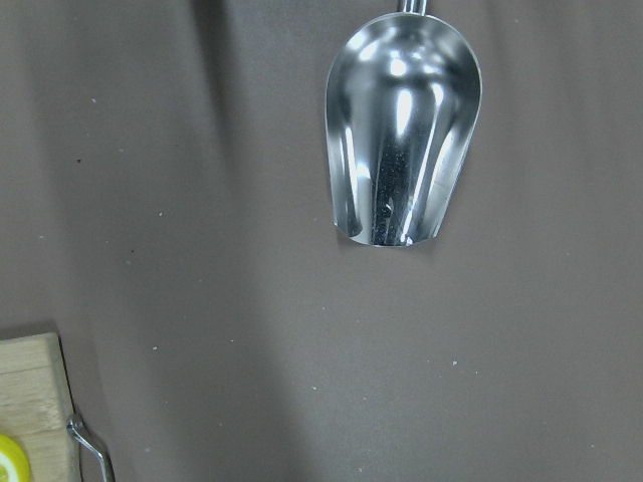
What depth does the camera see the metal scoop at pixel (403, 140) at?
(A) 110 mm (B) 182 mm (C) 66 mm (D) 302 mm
D

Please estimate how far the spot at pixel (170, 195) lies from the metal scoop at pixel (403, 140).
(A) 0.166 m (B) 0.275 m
A

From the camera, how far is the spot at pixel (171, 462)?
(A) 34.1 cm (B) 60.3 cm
A

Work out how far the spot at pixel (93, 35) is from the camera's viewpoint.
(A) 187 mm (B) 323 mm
B

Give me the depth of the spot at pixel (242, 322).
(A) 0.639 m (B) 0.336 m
B

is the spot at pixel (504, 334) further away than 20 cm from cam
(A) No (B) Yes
B

